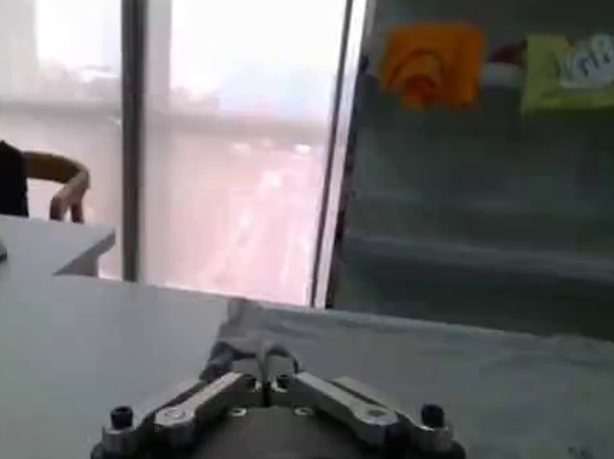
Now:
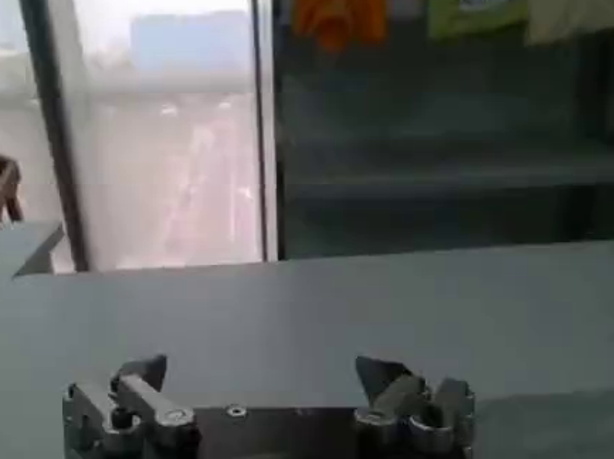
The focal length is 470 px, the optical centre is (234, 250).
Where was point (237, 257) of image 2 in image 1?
[284, 299]
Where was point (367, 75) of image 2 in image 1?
[448, 141]
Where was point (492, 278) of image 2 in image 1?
[563, 369]
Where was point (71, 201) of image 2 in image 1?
[132, 219]
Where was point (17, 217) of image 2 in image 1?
[79, 221]
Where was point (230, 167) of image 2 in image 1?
[292, 212]
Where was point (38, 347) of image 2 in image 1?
[62, 345]
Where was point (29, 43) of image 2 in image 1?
[123, 65]
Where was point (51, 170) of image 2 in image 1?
[120, 186]
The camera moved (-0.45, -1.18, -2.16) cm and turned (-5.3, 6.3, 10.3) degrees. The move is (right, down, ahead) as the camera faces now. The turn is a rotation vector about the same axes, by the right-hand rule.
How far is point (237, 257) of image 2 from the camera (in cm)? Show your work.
Same point in image 1: (284, 299)
Lens distortion: small
With the camera's turn undone = (284, 299) rotated by (5.3, -6.3, -10.3) degrees = (236, 250)
Shift in y = 250 - 257 = -7 px, too small to triangulate
Estimated depth ≈ 174.2 cm
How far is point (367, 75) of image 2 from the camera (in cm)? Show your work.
Same point in image 1: (448, 141)
Lens distortion: small
With the camera's turn undone = (448, 141) rotated by (5.3, -6.3, -10.3) degrees = (368, 68)
Shift in y = 68 - 75 = -7 px, too small to triangulate
Estimated depth ≈ 130.3 cm
